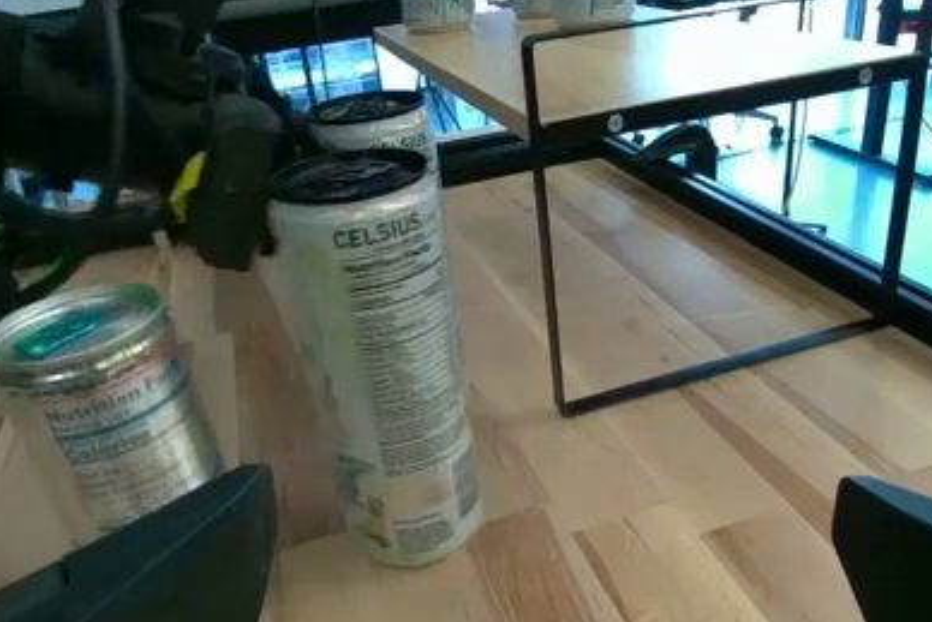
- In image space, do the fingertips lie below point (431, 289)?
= yep
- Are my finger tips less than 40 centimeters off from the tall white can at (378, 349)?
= yep
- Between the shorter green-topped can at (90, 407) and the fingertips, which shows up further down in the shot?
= the fingertips
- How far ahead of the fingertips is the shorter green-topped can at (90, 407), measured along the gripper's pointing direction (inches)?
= 4.3
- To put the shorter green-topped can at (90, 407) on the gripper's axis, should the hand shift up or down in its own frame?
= down
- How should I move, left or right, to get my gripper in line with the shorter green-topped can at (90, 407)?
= left
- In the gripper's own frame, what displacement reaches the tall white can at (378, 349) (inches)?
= 2.0 left; 1.1 down; 6.0 forward
